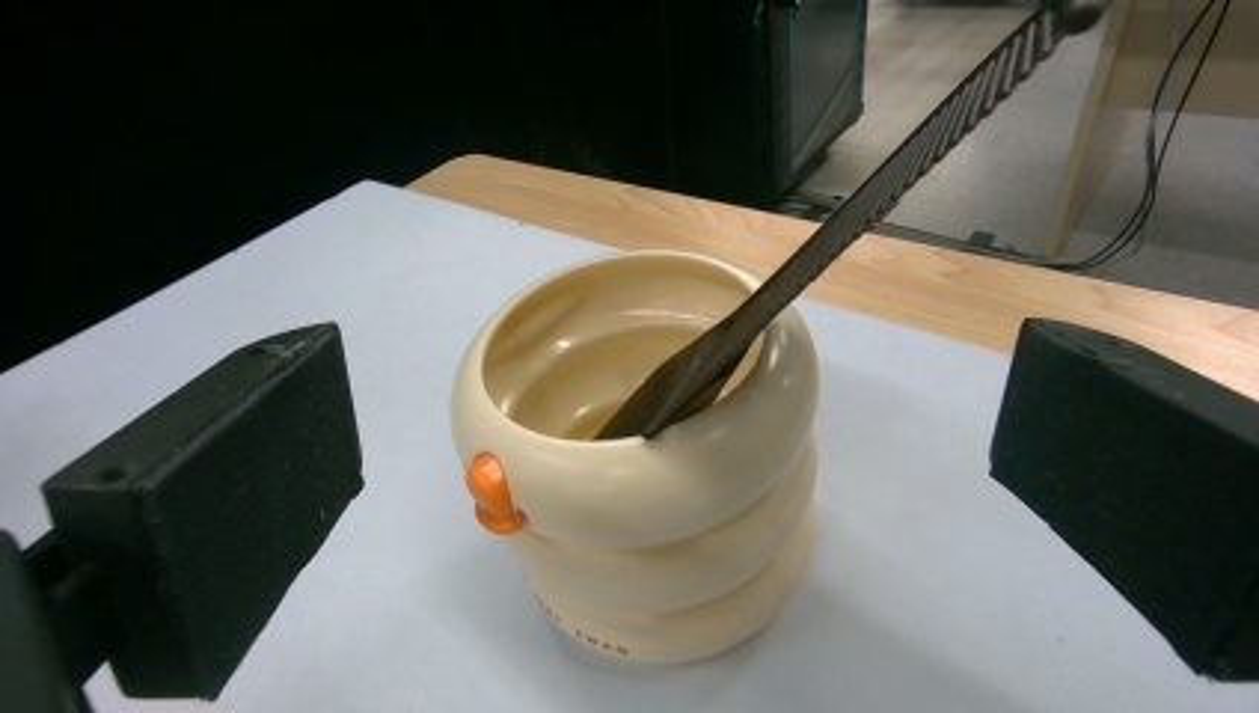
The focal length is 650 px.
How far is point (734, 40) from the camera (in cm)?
132.3
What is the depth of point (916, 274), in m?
0.362
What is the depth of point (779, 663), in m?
0.199
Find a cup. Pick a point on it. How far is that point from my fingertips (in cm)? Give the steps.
Where the fingertips would meet: at (679, 393), depth ~ 11.2 cm
Cup: at (639, 476), depth ~ 14.5 cm
Forward = object depth - fingertip depth = 14.5 - 11.2 = 3.3 cm
Right of the fingertips ~ -0.6 cm
Down from the fingertips ~ 2.1 cm
Total distance = sqrt(forward**2 + right**2 + down**2) = sqrt(3.3**2 + (-0.6)**2 + 2.1**2) = 4.0 cm
